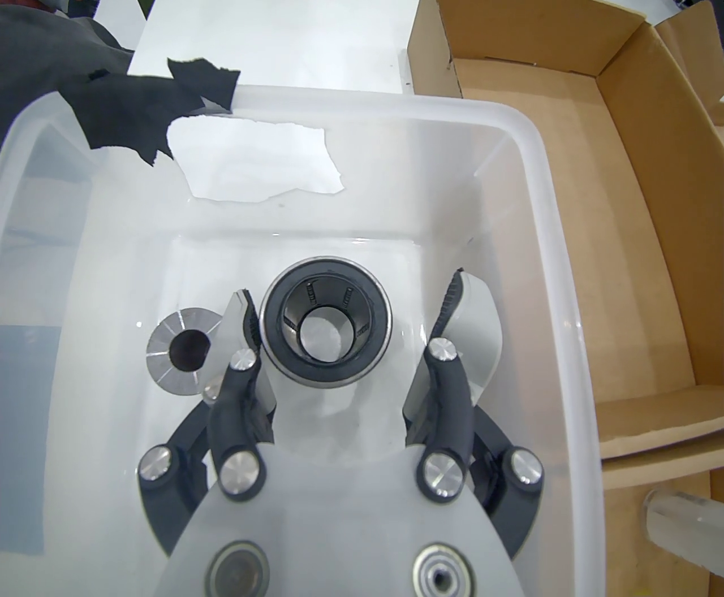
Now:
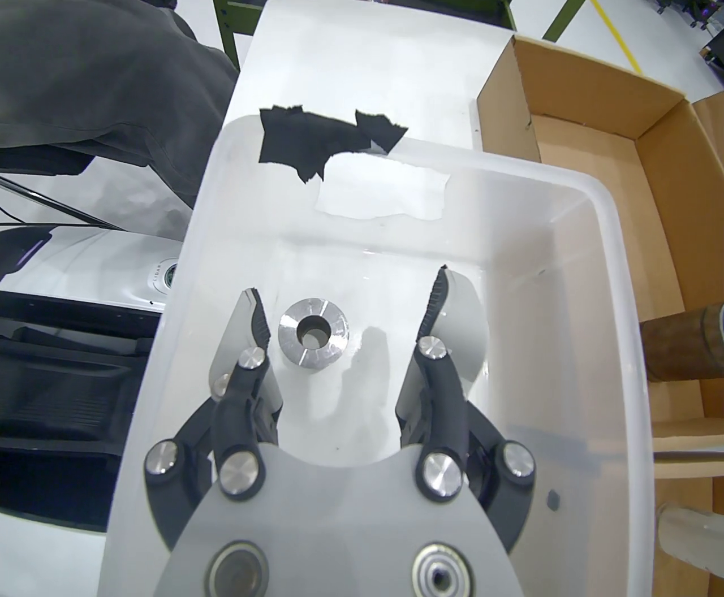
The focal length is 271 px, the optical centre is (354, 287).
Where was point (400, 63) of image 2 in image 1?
[316, 18]
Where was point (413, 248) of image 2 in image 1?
[333, 229]
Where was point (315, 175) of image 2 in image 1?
[159, 154]
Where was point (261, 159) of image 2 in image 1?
[92, 145]
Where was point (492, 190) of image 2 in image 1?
[387, 142]
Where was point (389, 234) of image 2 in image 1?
[298, 215]
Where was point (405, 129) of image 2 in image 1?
[236, 72]
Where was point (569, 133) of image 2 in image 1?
[518, 76]
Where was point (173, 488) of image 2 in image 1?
on the gripper
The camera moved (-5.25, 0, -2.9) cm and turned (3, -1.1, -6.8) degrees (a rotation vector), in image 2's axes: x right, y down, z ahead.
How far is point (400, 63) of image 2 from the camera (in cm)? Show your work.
In image 1: (316, 18)
Lens distortion: too large to triangulate
Depth ≈ 29.1 cm
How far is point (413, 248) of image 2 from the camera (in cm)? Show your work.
In image 1: (333, 229)
Lens distortion: small
With the camera's turn undone = (333, 229) rotated by (-3, 1.1, 6.8) degrees = (344, 242)
Parallax in x = 344 - 413 = -69 px
Pixels from centre = 344 - 354 = -10 px
Depth = (focal length * move right - pixels from centre * move ahead) / parallax = (271 * (-5.25) - (-10) * (-2.9)) / (-69) = (-1422.75 - 29) / (-69) = -1451.75 / (-69) = 21.0 cm
